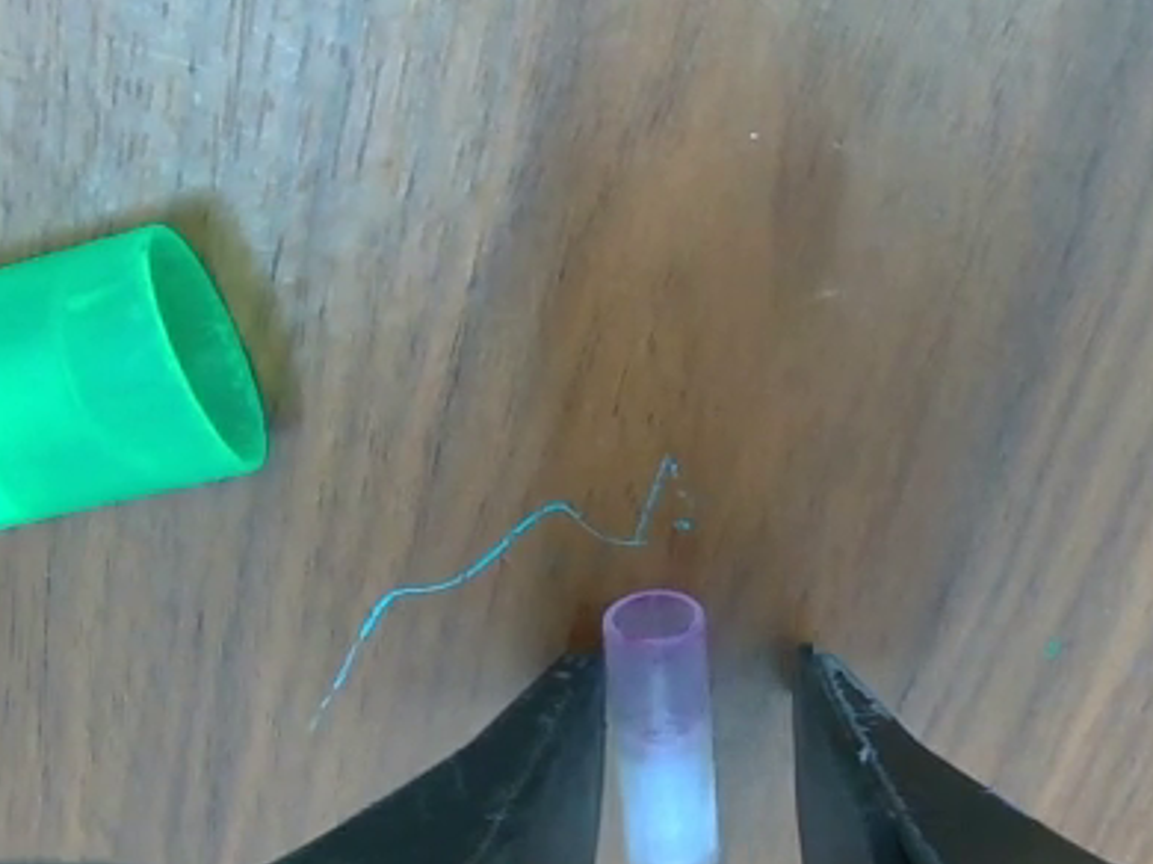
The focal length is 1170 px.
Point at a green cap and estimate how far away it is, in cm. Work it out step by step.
Pixel: (63, 377)
Edges: (26, 259), (97, 507)
Span in pixels = √((97 - 26)² + (507 - 259)²) = 258 px
Real span ≈ 2.6 cm
Depth = focal length × real span / span in pixels = 1170 × 2.6 / 258 = 11.8 cm
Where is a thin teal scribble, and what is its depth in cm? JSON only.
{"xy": [492, 557], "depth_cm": 14.2}
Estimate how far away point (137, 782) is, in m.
0.15
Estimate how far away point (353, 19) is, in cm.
11.2
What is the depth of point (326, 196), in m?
0.12
